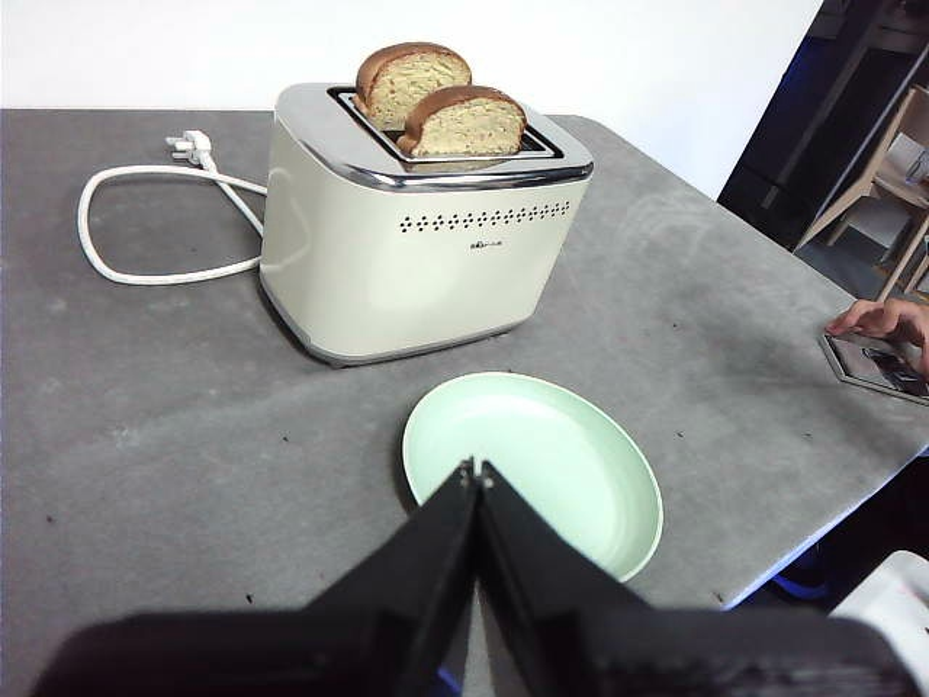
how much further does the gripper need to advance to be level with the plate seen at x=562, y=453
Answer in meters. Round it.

Around 0.35m

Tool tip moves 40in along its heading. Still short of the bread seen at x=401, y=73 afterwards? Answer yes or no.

No

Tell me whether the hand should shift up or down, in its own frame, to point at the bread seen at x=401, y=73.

Up

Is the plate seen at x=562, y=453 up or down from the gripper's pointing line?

Down

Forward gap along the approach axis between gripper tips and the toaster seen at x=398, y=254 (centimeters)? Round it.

Around 35cm

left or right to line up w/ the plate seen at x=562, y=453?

Right

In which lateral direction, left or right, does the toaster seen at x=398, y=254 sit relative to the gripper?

Left

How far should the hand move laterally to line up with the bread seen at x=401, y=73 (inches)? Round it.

Left 2in

